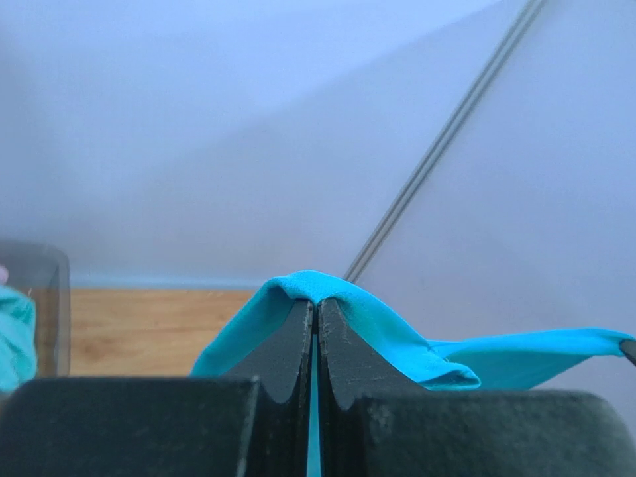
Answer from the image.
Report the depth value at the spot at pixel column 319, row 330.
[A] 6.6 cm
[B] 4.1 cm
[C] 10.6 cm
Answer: [C]
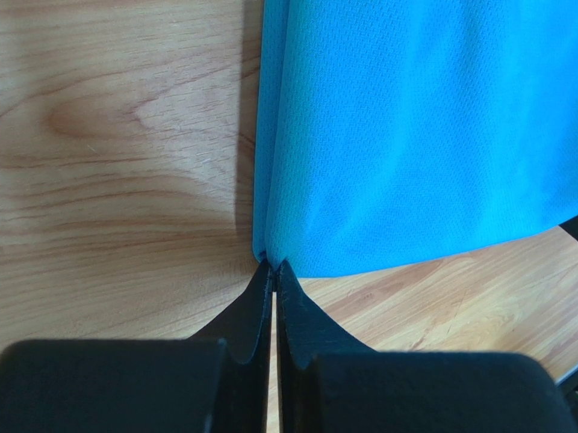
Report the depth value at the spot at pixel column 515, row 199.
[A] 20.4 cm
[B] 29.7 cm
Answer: [A]
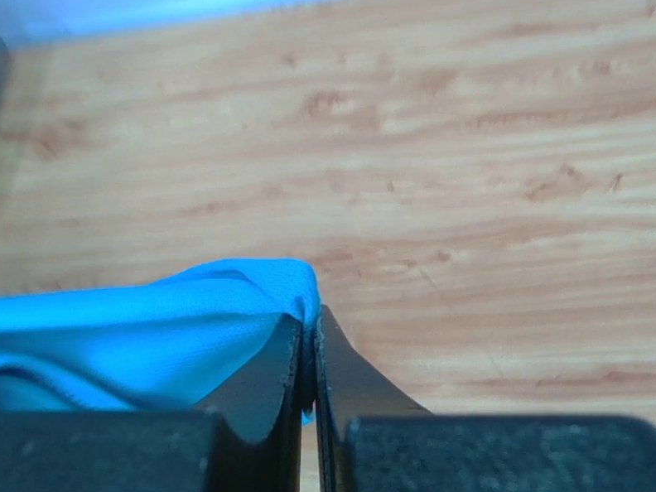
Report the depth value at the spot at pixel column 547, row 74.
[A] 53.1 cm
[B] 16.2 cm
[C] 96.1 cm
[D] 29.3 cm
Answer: [A]
